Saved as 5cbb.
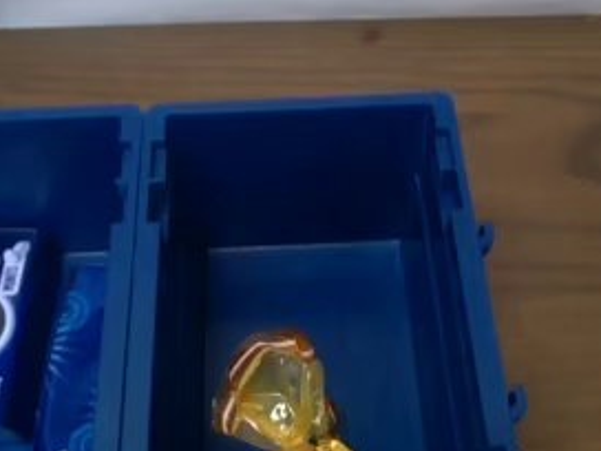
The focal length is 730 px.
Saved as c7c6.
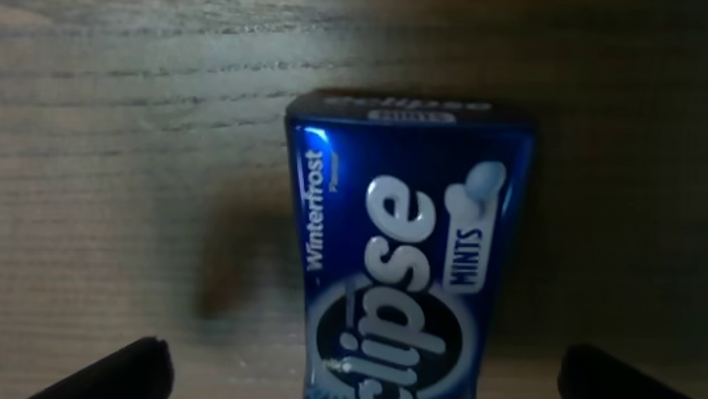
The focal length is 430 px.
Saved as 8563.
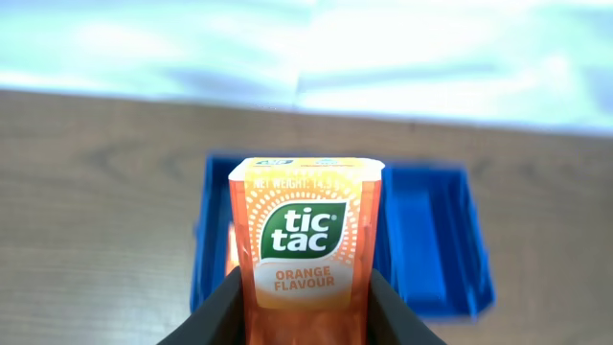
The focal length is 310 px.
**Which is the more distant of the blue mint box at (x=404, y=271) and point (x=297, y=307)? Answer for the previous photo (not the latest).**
point (x=297, y=307)

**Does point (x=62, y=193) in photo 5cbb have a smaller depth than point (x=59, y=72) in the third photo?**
yes

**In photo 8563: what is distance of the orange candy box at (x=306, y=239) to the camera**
6.9 cm

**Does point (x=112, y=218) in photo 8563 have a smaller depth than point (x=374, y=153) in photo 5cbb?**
no

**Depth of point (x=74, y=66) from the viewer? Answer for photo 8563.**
36.7 cm

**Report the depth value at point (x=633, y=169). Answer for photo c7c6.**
8.5 cm

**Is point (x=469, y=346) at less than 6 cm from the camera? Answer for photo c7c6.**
no

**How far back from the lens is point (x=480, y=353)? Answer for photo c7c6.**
7.6 cm

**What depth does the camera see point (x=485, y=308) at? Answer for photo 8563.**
31.2 cm

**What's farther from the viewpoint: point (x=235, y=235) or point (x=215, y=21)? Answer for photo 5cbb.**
point (x=215, y=21)

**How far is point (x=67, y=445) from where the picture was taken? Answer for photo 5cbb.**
21.8 cm

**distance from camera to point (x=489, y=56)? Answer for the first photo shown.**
36.5 cm

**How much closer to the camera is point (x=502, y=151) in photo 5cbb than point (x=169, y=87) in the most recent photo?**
6.6 cm

